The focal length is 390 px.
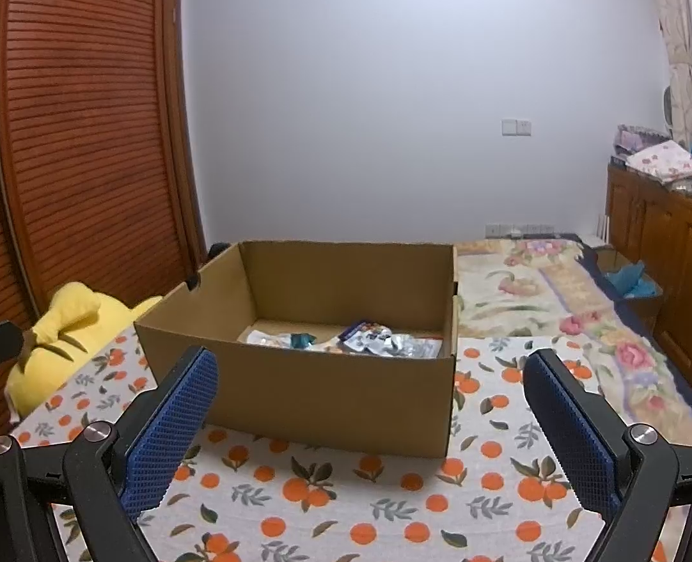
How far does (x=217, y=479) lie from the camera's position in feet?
1.063

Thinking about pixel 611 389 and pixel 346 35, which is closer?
pixel 611 389

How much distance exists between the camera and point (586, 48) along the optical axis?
1577 millimetres

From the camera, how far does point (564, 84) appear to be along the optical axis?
1.703 metres

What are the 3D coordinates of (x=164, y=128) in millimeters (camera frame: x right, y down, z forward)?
(-652, -517, 1209)

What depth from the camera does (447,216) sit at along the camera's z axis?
2.177 m

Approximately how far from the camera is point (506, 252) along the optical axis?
4.534ft

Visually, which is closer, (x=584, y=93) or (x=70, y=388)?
(x=70, y=388)

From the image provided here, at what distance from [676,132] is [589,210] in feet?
2.437

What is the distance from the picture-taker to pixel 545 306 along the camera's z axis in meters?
1.029

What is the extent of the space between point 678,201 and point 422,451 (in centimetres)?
161.7

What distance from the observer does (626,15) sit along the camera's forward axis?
140.7 centimetres

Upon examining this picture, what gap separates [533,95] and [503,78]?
19.1cm

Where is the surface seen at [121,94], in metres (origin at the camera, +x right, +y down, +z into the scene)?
(-0.712, -0.554, 0.980)

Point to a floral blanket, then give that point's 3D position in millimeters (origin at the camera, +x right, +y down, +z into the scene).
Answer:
(561,307), at (617, 91, 1013)

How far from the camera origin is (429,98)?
1908mm

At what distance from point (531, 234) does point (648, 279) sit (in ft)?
2.601

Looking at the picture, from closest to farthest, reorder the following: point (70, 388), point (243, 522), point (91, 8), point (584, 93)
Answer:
point (243, 522)
point (70, 388)
point (91, 8)
point (584, 93)
